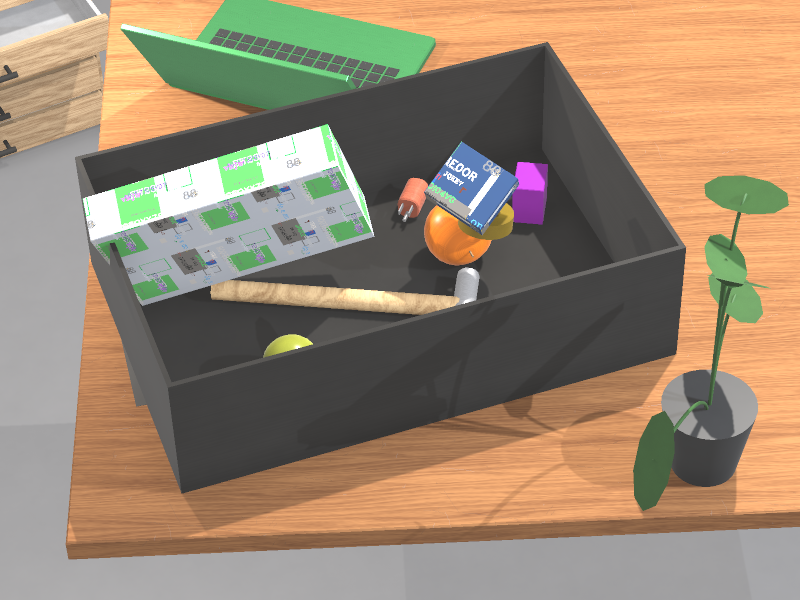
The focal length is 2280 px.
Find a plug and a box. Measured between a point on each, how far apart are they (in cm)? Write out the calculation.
Plug: at (412, 198), depth ≈ 281.1 cm
Box: at (231, 215), depth ≈ 256.7 cm
Offset across the image ≈ 20.8 cm
Depth offset = 281.1 - 256.7 = 24.4 cm
Straight-line distance = sqrt(offset across the image^2 + depth offset^2) = sqrt(20.8^2 + 24.4^2) = 32.1 cm
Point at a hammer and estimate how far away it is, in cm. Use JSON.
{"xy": [348, 296], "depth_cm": 269.8}
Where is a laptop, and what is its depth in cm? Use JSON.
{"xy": [285, 41], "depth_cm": 307.6}
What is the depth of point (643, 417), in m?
2.585
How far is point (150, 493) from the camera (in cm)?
251.8
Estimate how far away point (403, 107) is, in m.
2.789
